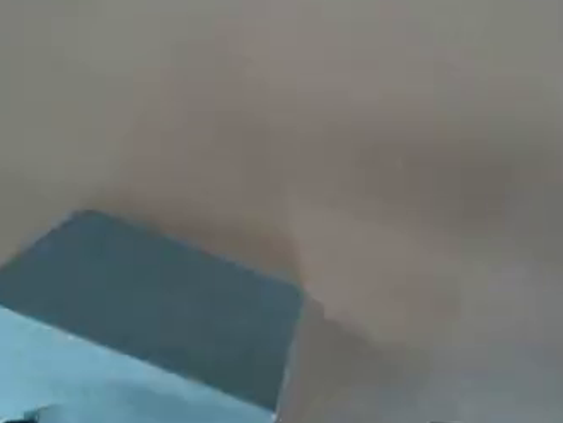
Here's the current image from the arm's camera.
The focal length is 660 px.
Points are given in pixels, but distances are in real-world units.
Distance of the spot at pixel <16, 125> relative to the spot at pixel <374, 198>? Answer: 0.132 m
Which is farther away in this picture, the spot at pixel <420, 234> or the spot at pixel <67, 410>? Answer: The spot at pixel <420, 234>
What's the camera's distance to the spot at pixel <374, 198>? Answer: 0.232 m
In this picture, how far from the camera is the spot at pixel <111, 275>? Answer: 0.210 m
